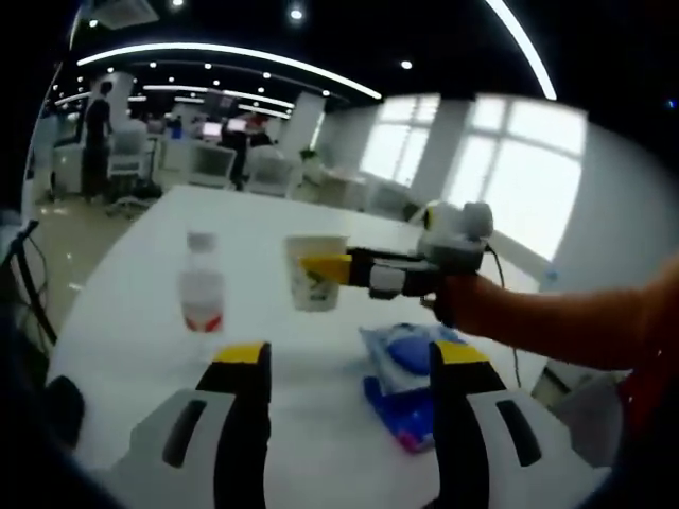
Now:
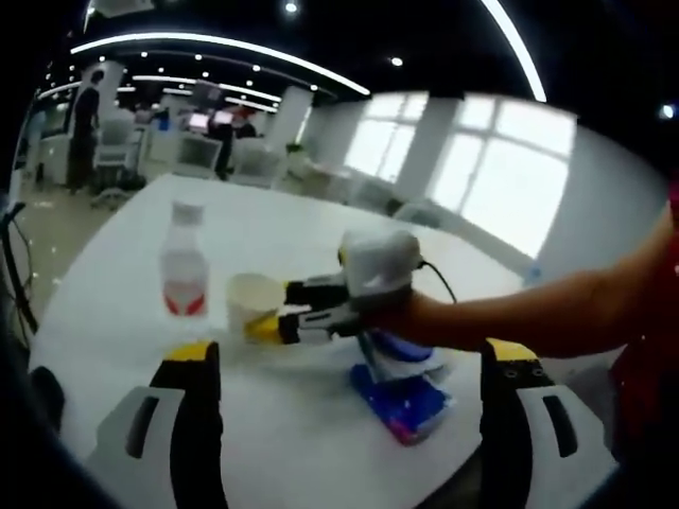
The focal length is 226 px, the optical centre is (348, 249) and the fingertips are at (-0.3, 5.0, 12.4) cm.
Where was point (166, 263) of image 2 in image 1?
[184, 285]
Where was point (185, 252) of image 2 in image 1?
[201, 273]
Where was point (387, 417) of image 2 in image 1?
[396, 427]
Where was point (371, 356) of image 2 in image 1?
[381, 369]
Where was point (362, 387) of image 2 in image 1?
[372, 399]
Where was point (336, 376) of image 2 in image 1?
[350, 388]
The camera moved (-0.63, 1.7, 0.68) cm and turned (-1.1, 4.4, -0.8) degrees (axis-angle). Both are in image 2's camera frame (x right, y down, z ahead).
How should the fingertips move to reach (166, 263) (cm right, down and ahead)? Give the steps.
Match in image 1: (184, 285)
Lens distortion: too large to triangulate
Depth ≈ 15.2 cm
Right of the camera ≈ -16.3 cm
Down from the camera ≈ 1.3 cm
Offset = (right, down, depth) - fingertips = (-16.3, 1.3, 15.2) - (-0.3, 5.0, 12.4) = (-16.0, -3.7, 2.8) cm
Would closing now pinch that exact spot? no
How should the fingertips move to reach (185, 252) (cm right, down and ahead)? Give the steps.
Match in image 1: (201, 273)
Lens distortion: too large to triangulate
Depth ≈ 16.2 cm
Right of the camera ≈ -14.5 cm
Down from the camera ≈ 0.3 cm
Offset = (right, down, depth) - fingertips = (-14.5, 0.3, 16.2) - (-0.3, 5.0, 12.4) = (-14.2, -4.7, 3.8) cm
Would closing now pinch that exact spot? no
